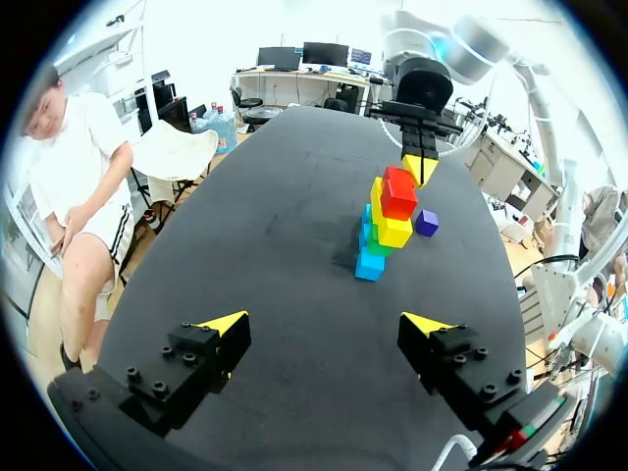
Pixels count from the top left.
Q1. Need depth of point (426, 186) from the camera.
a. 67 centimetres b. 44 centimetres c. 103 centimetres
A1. b. 44 centimetres

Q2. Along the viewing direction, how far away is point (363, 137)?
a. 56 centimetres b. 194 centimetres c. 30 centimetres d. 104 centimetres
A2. a. 56 centimetres

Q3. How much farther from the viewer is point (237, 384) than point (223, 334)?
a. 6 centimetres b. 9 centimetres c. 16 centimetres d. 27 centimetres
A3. b. 9 centimetres

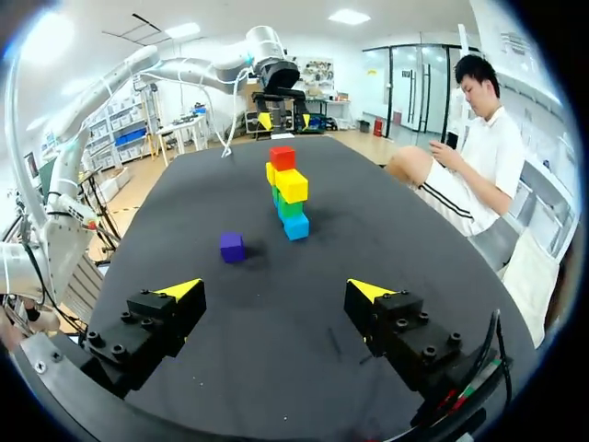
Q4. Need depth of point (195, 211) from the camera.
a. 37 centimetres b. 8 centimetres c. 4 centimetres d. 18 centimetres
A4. a. 37 centimetres

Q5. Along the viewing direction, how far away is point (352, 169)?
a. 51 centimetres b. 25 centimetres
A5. a. 51 centimetres

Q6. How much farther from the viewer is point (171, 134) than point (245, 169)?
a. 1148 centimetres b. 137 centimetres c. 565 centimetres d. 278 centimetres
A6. d. 278 centimetres

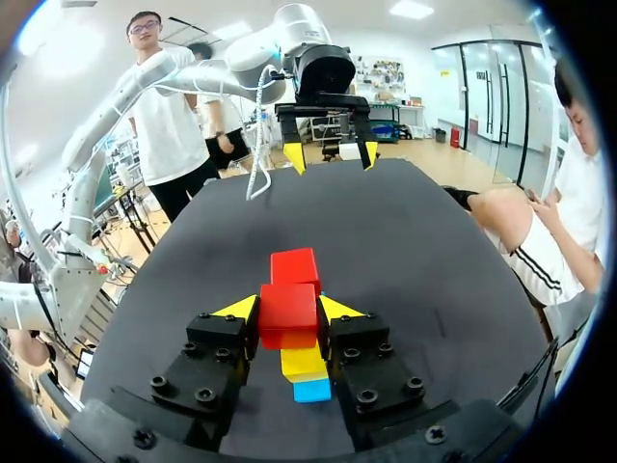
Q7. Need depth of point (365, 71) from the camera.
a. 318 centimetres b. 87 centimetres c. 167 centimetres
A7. a. 318 centimetres

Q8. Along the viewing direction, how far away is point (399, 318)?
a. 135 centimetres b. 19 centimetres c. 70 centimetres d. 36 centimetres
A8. b. 19 centimetres

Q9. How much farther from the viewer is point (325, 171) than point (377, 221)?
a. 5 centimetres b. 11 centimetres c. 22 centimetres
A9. c. 22 centimetres

